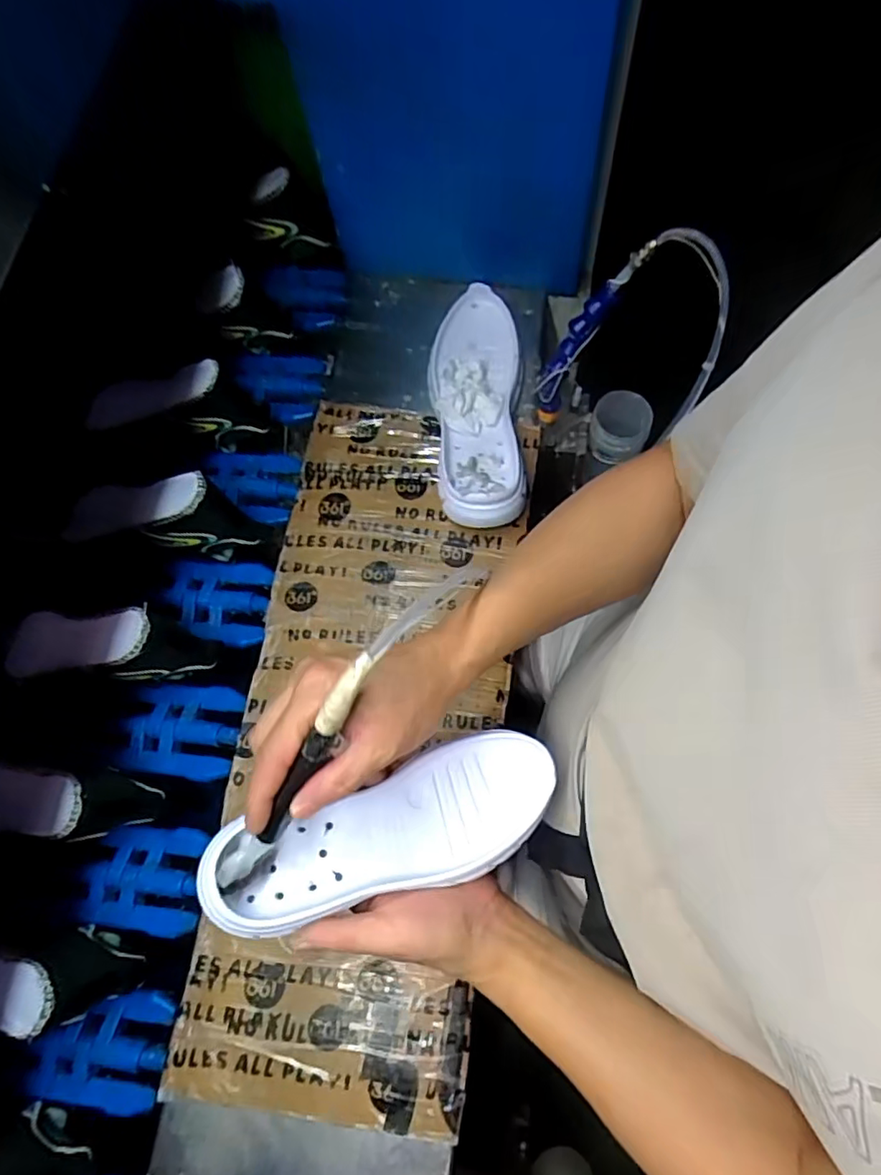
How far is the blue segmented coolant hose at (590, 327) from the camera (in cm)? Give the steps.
Edge pixels: (648, 241), (540, 421)
Real span ~ 20.5 cm
Span in the image = sqrt((648 - 540)**2 + (421 - 241)**2) = 210 px
Focal length ~ 570 px
Distance from the camera = focal length * real span / span in the image = 570 * 20.5 / 210 = 55.6 cm
